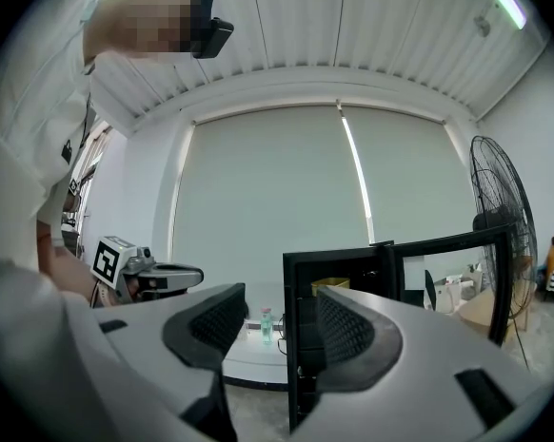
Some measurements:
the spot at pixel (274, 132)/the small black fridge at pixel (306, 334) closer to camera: The small black fridge at pixel (306, 334).
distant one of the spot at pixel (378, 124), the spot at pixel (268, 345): The spot at pixel (378, 124).
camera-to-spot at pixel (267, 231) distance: 43.5 inches.
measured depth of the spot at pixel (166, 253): 44.9 inches.
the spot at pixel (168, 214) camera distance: 47.4 inches.
